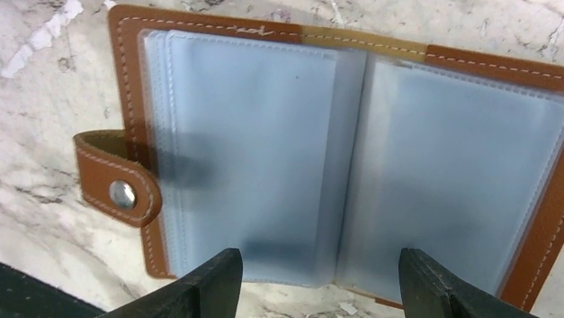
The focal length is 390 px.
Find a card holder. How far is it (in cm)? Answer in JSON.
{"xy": [332, 147], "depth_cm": 13.6}
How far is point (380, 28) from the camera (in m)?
0.126
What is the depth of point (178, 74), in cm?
12.8
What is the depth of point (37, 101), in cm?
17.9
